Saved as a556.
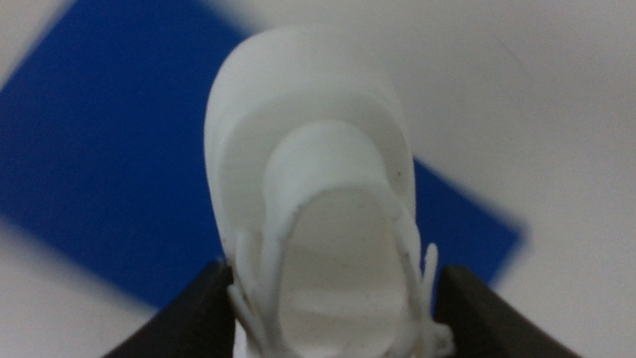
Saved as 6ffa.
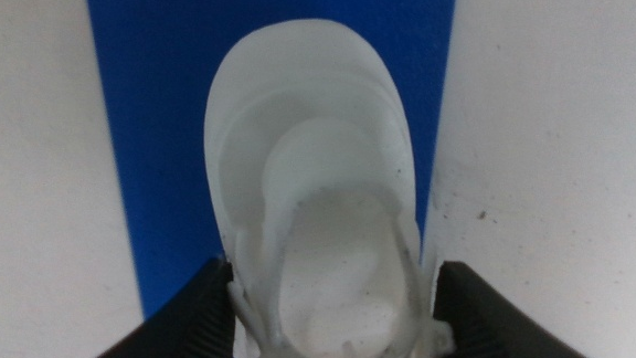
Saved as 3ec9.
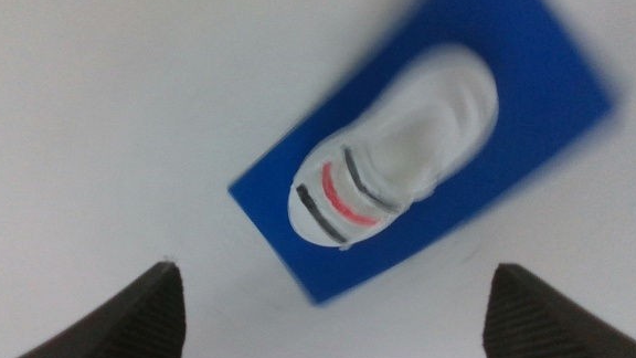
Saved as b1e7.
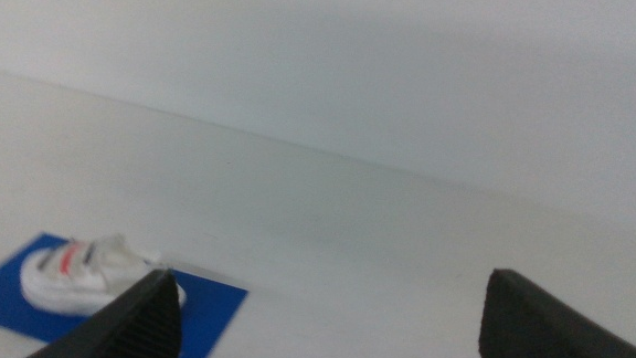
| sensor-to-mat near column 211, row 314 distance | 380 mm |
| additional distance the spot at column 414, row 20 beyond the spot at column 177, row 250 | 92 mm |
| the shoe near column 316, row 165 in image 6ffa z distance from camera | 131 mm |
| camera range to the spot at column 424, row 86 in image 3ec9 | 246 mm |
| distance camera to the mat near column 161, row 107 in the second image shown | 153 mm |
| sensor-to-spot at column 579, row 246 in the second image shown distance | 168 mm |
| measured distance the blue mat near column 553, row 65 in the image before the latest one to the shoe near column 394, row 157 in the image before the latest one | 86 mm |
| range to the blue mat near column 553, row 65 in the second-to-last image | 238 mm |
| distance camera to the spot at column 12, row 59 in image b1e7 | 717 mm |
